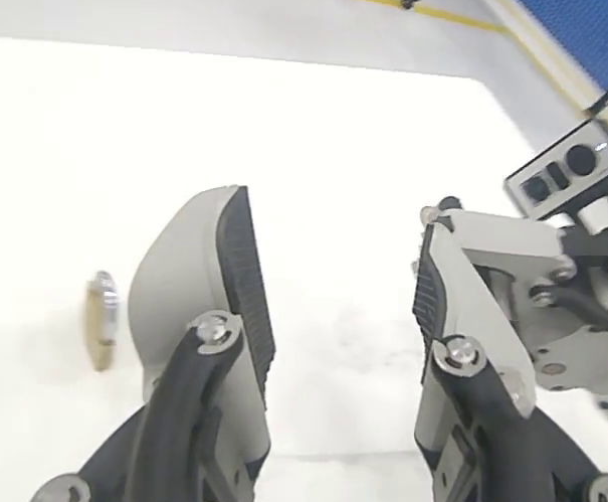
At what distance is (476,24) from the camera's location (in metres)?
2.935

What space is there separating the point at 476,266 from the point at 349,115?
0.386 metres

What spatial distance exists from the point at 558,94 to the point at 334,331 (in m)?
3.192

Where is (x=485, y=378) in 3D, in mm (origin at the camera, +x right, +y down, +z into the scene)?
(32, 23, 83)

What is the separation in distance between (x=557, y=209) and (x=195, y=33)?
1714 millimetres

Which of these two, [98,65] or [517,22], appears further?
[517,22]

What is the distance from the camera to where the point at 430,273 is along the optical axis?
4.55 inches

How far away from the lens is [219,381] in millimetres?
86

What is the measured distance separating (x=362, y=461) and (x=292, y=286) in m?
0.138

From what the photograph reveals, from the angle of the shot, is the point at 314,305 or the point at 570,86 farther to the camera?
the point at 570,86

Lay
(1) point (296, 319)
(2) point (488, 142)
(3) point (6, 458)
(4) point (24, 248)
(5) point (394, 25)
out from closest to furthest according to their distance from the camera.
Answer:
1. (3) point (6, 458)
2. (4) point (24, 248)
3. (1) point (296, 319)
4. (2) point (488, 142)
5. (5) point (394, 25)

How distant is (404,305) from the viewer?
42.0 cm

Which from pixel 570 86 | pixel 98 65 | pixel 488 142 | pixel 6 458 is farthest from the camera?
pixel 570 86

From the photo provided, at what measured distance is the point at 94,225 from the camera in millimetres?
344

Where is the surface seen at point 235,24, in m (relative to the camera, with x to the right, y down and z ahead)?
(-0.262, -0.865, 1.837)

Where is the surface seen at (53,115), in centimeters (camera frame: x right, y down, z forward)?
(-19.1, -10.4, 37.7)

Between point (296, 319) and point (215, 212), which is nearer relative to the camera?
point (215, 212)

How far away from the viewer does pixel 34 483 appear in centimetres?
25.6

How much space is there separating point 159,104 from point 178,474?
406mm

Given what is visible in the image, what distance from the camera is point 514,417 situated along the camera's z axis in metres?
0.077

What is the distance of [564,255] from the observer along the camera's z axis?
17.8cm

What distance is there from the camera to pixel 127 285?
33.2cm

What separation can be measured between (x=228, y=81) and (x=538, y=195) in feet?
1.080
